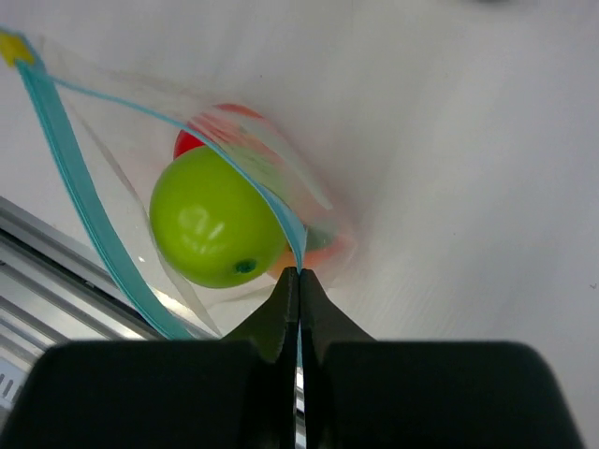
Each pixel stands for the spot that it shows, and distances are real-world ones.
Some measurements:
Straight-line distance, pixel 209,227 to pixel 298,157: 16.1 centimeters.
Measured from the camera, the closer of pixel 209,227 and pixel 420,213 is pixel 209,227.
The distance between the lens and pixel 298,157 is 32.0 centimeters.
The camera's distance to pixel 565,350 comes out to 29.8 centimeters.
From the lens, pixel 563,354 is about 29.8 centimeters away.
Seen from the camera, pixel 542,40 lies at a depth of 30.3 centimeters.
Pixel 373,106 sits 31.6 centimeters from the camera.
